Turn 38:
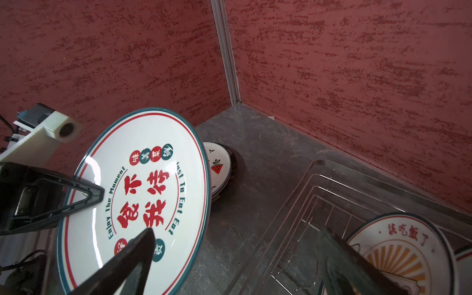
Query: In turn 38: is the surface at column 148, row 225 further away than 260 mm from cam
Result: no
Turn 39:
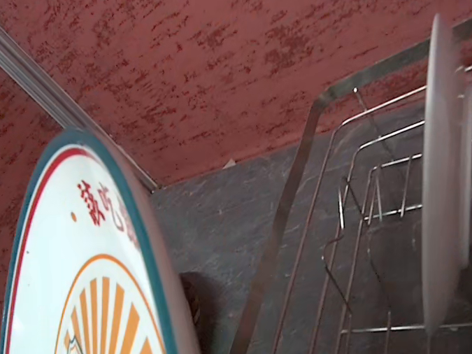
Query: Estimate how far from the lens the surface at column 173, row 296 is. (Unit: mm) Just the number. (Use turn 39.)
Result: 77
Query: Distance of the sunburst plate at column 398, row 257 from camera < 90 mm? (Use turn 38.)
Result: no
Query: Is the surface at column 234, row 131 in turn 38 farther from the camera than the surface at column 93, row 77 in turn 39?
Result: no
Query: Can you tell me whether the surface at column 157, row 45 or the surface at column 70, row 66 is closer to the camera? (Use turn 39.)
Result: surface at column 157, row 45
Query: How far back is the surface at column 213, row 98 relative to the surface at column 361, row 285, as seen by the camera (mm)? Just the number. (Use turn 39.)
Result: 286
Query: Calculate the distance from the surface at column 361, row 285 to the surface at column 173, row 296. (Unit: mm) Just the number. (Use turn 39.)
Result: 368
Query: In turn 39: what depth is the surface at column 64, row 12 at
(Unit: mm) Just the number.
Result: 691
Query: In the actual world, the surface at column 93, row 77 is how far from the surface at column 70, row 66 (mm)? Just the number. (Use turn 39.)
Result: 43
